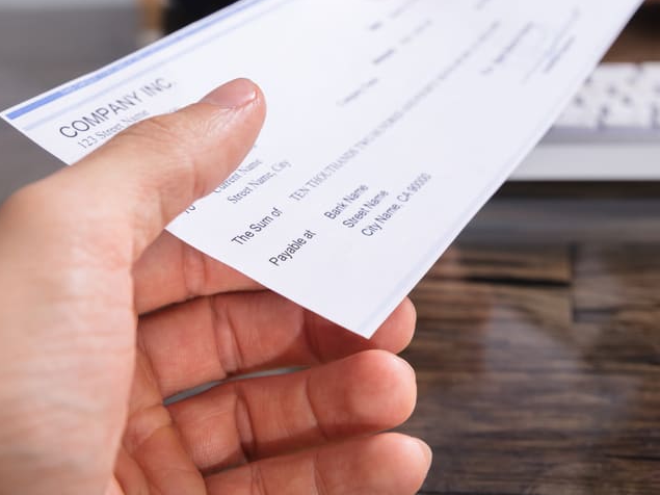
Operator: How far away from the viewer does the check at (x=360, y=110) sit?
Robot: roughly 313 mm
